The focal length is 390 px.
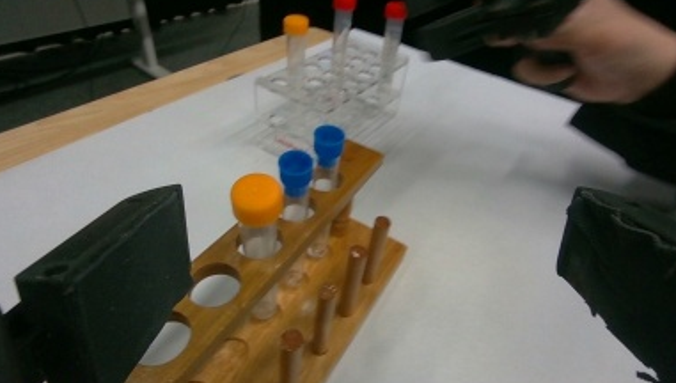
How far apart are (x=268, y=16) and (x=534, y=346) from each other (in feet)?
5.06

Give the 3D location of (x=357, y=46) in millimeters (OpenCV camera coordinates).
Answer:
(22, -162, 430)

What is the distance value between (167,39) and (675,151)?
2247 millimetres

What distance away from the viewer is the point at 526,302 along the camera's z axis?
279mm

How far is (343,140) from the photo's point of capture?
19.3cm

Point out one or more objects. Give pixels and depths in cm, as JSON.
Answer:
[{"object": "orange-capped tube", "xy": [258, 197], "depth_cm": 15.3}]

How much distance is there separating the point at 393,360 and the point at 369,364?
1.5 centimetres

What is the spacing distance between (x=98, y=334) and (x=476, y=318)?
25.3cm

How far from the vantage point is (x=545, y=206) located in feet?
1.19

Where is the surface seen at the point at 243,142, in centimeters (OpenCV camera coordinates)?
(-9.6, -5.0, 39.4)

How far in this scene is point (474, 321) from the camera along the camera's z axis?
10.37 inches

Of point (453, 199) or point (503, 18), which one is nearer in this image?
point (503, 18)

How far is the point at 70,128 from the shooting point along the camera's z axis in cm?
41.6

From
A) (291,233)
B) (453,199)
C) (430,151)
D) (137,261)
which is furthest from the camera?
(430,151)

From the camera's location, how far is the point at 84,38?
189.4 cm

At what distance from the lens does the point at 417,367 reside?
23.6 centimetres

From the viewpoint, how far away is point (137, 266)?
0.229ft
